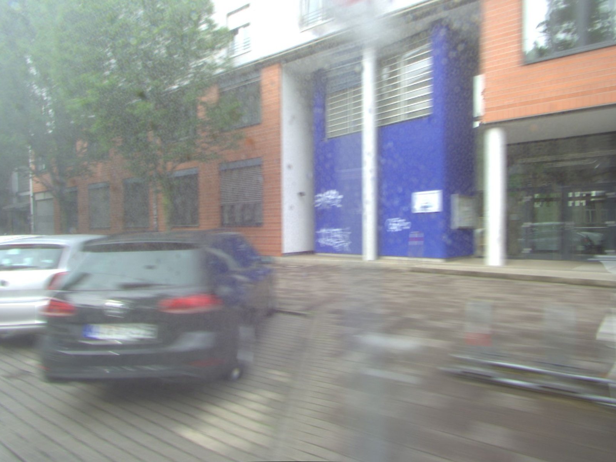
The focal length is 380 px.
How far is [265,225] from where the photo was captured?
1435cm

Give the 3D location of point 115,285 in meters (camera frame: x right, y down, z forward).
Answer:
(-1.51, 0.41, 2.90)

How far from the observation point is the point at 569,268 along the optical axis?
968 cm

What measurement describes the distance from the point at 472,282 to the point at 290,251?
7.29 m

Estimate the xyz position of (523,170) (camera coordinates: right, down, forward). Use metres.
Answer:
(7.00, -1.88, 12.61)

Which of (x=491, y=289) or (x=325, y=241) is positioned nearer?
(x=491, y=289)

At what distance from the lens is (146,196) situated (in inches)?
734

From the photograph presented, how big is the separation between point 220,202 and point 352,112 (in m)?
14.5

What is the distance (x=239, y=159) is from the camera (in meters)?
15.1

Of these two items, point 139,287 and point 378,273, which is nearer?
point 139,287

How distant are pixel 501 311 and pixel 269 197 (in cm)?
957

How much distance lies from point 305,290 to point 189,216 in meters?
10.3

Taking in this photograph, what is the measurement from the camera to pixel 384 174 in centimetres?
1251

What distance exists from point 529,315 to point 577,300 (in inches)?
61.4

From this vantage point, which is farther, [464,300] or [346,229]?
[346,229]

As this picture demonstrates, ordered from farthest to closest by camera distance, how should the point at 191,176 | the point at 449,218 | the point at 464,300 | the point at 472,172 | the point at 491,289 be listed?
the point at 191,176 > the point at 472,172 > the point at 449,218 > the point at 491,289 > the point at 464,300

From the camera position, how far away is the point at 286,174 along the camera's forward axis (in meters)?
14.2

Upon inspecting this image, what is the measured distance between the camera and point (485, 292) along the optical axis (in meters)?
7.58

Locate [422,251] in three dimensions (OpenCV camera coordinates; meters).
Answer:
(3.46, 0.60, 11.59)

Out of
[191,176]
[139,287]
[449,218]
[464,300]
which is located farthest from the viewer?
[191,176]

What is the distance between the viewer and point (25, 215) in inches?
1107

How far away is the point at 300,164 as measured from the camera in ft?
49.3

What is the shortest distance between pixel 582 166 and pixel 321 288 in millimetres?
8747
